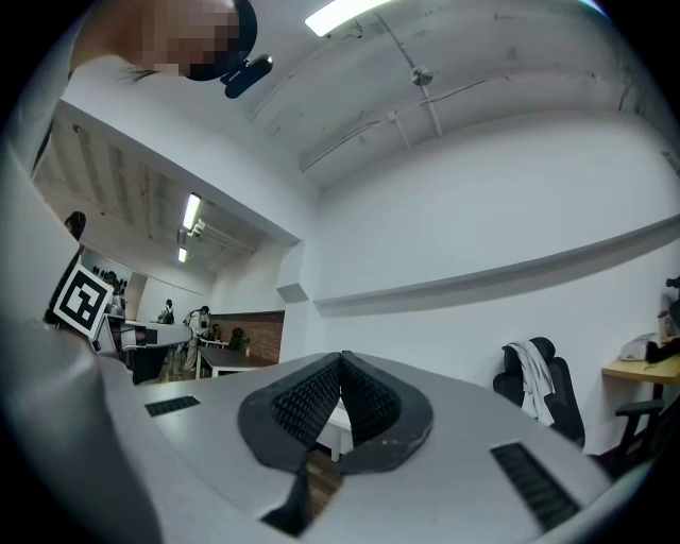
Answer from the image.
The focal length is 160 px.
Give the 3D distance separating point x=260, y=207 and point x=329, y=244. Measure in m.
0.79 m

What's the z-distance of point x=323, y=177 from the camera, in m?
2.06 m

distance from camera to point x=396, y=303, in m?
1.20 m

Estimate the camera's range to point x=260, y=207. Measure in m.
1.40 m

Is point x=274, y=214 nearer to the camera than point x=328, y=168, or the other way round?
point x=274, y=214

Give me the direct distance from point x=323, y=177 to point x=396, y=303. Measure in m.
1.92 m

